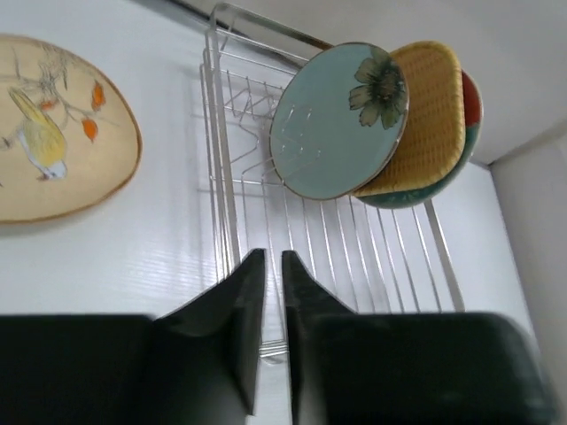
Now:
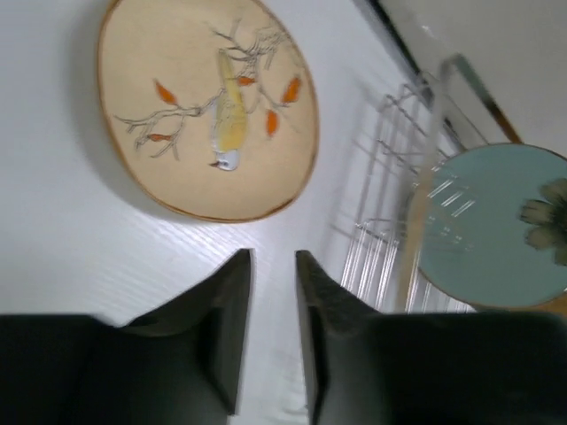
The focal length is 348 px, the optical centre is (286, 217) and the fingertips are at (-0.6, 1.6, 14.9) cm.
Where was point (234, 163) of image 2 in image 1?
[62, 171]
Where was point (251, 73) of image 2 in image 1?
[51, 97]
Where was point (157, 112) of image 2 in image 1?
out of view
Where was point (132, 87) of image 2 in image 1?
out of view
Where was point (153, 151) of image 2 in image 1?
out of view
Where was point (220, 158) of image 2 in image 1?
[45, 171]
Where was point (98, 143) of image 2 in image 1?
out of view
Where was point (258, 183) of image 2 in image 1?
[93, 178]
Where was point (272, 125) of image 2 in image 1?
[90, 129]
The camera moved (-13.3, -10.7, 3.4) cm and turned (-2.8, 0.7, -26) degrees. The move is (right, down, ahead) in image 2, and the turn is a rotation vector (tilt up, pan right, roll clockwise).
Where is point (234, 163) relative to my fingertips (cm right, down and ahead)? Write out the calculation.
In image 1: (62, 171)
Lens distortion: small
With the camera's turn undone = (62, 171) rotated by (2.8, -0.7, 26) degrees = (101, 57)
Shift in x = 101 - 234 = -133 px
Pixels from centre = 101 - 286 = -185 px
Depth = (focal length × move right - pixels from centre × move ahead) / shift = (348 × (-13.3) - (-185) × 3.4) / (-133) = (-4628.4 - (-629)) / (-133) = -3999.4 / (-133) = 30.1 cm
Right of the camera = (x - centre x) × depth / focal length = (234 - 286) × 30.1 / 348 = -4.5 cm
Down from the camera = (y - centre y) × depth / focal length = (163 - 217) × 30.1 / 348 = -4.7 cm
Offset = (right, down, depth) - fingertips = (-4.5, -4.7, 30.1) - (-0.6, 1.6, 14.9) = (-3.9, -6.3, 15.2) cm
Would the fingertips close on that exact spot? no
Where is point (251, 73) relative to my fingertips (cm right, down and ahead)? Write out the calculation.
In image 1: (51, 97)
Lens distortion: small
With the camera's turn undone = (51, 97) rotated by (2.8, -0.7, 26) degrees = (122, -19)
Shift in x = 122 - 251 = -129 px
Pixels from centre = 122 - 286 = -164 px
Depth = (focal length × move right - pixels from centre × move ahead) / shift = (348 × (-13.3) - (-164) × 3.4) / (-129) = (-4628.4 - (-557.6)) / (-129) = -4070.8 / (-129) = 31.6 cm
Right of the camera = (x - centre x) × depth / focal length = (251 - 286) × 31.6 / 348 = -3.2 cm
Down from the camera = (y - centre y) × depth / focal length = (73 - 217) × 31.6 / 348 = -13.1 cm
Offset = (right, down, depth) - fingertips = (-3.2, -13.1, 31.6) - (-0.6, 1.6, 14.9) = (-2.6, -14.7, 16.7) cm
Would the fingertips close on that exact spot? no
